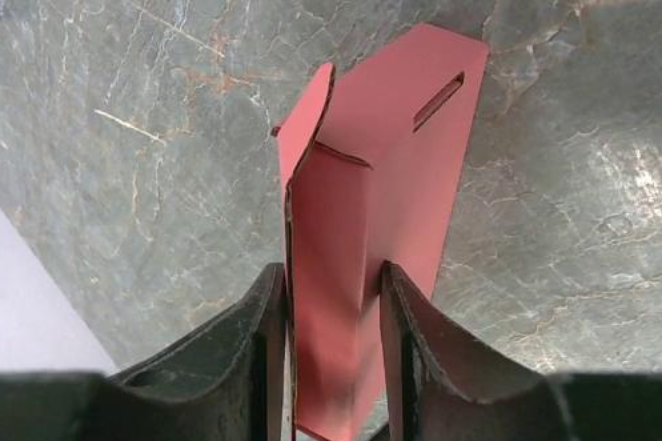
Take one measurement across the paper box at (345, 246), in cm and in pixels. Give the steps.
True span ≈ 13.6 cm
Opposite edges: (303, 430), (393, 42)
Apparent span = √((393 − 303)² + (430 − 42)²) = 398 px
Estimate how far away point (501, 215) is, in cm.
19.2
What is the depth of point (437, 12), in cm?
16.7
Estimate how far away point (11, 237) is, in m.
0.61
